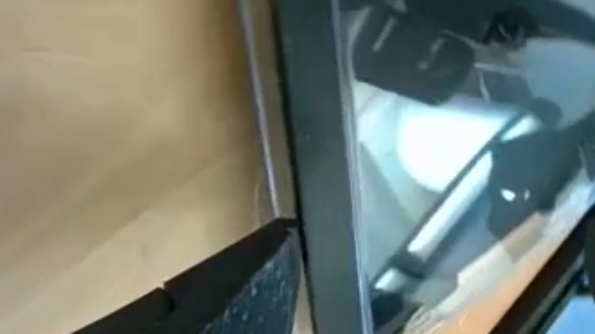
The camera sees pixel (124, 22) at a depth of 95 mm.
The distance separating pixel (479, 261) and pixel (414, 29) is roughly 84 mm.
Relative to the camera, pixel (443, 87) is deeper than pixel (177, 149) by 30 mm.
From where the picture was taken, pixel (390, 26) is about 120 mm away.
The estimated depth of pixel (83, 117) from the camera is 96 mm.
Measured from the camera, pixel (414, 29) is 124 mm away.
